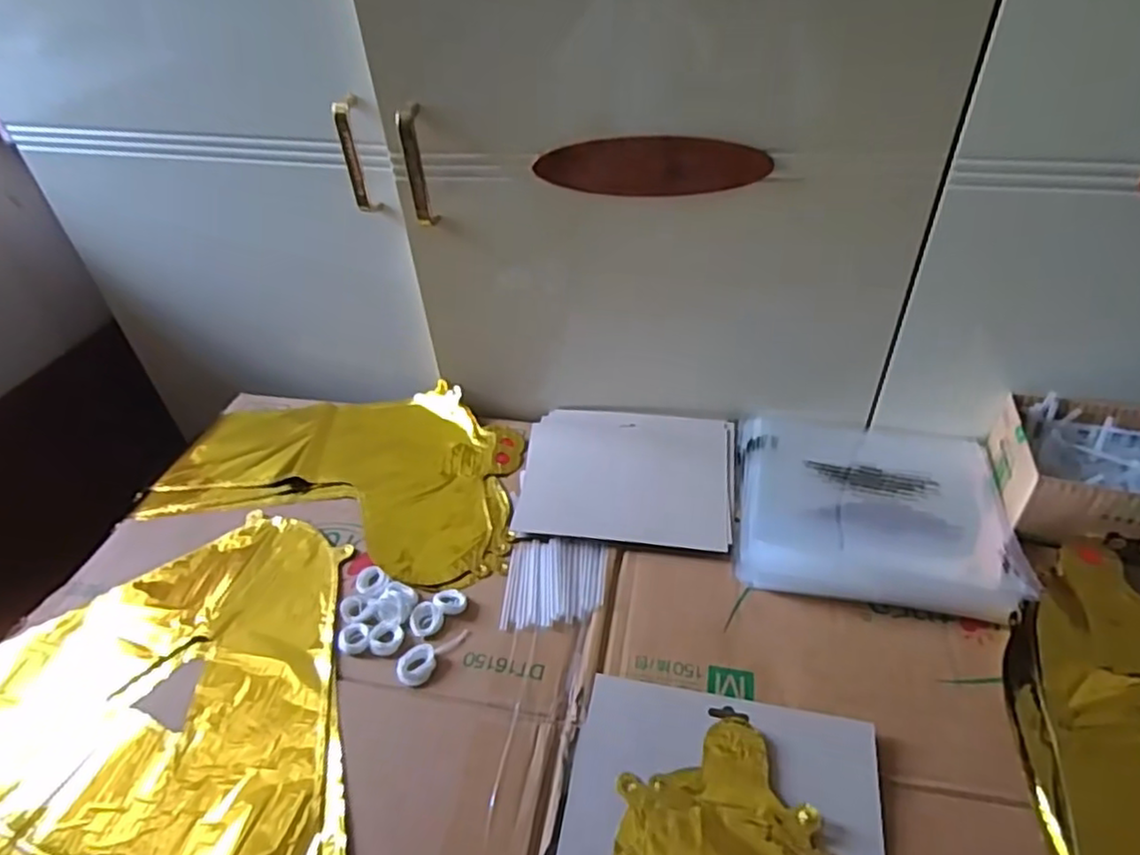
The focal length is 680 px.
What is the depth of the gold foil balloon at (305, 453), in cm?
68.8
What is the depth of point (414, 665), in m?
0.512
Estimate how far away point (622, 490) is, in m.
0.660
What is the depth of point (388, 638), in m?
0.533
